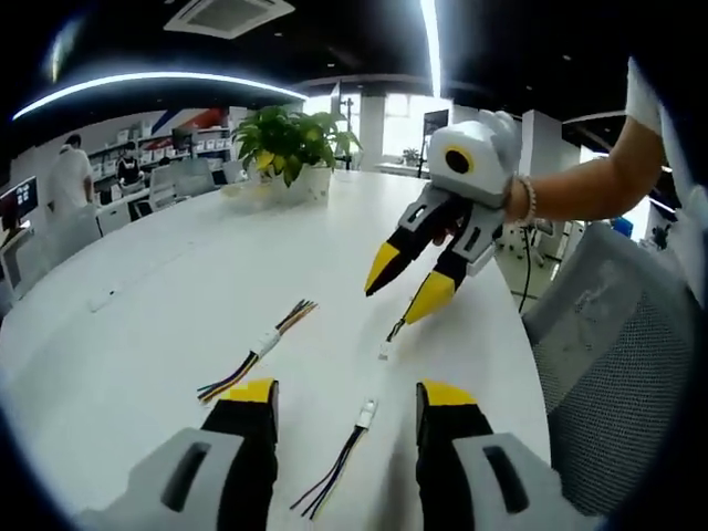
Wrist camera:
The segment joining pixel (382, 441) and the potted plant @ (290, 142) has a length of 26.5 in.
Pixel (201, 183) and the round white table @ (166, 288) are 95.8 in apart.
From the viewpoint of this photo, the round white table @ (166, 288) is 10.4 in away.
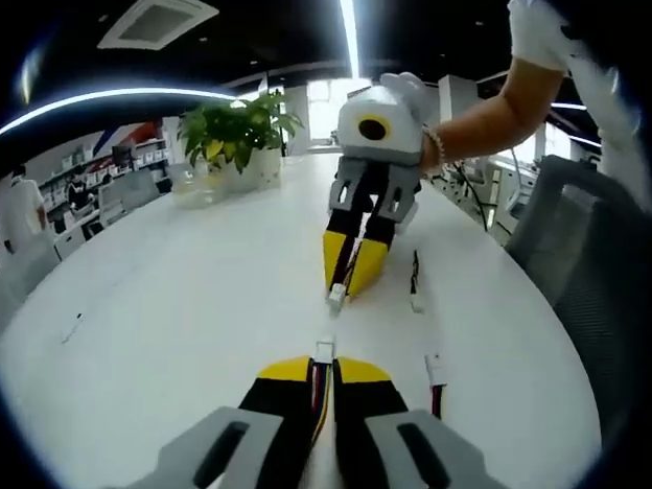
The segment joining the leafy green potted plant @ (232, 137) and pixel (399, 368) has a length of 24.4 in.
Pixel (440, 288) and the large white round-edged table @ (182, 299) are 10.5 in apart.
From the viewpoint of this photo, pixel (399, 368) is 4.9 in away.
